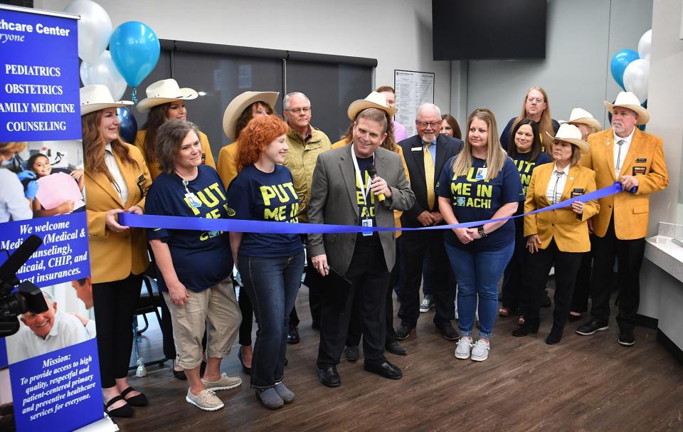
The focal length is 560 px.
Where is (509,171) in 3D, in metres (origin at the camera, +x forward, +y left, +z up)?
(3.48, -1.05, 0.28)

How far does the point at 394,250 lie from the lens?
3.31 meters

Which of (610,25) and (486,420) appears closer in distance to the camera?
(486,420)

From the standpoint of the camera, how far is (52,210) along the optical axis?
2229mm

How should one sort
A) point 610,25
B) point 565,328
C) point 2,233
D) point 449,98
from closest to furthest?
point 2,233 → point 565,328 → point 610,25 → point 449,98

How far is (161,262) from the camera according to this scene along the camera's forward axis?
2.76 meters

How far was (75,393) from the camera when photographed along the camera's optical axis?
92.0 inches

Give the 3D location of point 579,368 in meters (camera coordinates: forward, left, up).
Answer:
(3.54, -1.51, -0.96)

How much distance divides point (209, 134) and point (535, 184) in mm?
3258

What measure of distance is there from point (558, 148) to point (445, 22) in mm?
3831

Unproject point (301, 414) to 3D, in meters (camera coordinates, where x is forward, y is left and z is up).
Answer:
(2.98, 0.21, -1.06)

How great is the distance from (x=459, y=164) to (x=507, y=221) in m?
0.48

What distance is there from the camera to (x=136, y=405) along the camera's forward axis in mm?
3102

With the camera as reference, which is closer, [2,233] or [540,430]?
[2,233]

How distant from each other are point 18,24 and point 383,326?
97.1 inches

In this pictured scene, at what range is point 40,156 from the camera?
2.17 meters

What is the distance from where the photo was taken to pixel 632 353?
3.78 metres

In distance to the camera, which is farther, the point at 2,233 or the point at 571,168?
the point at 571,168

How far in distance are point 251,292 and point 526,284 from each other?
2.18 m

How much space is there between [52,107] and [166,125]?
0.66 metres

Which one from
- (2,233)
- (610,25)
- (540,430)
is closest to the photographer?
(2,233)

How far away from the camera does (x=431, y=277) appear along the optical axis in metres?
4.89

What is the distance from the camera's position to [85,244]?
2.37 meters
